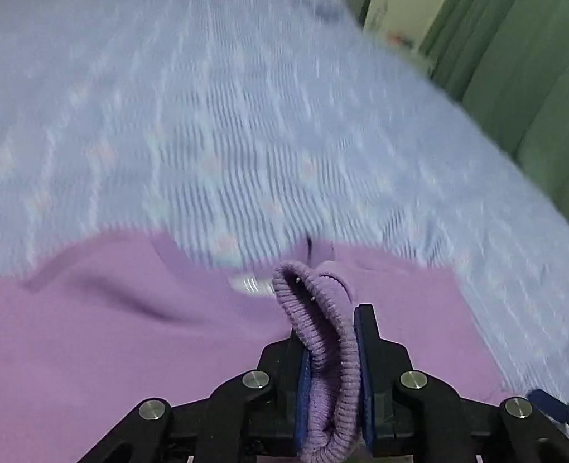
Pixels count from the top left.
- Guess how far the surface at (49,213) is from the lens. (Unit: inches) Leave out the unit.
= 8.7
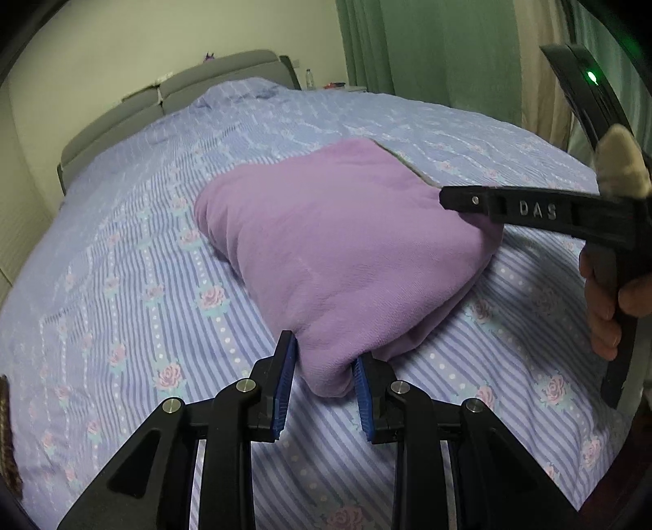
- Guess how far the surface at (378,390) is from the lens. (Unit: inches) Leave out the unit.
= 3.2
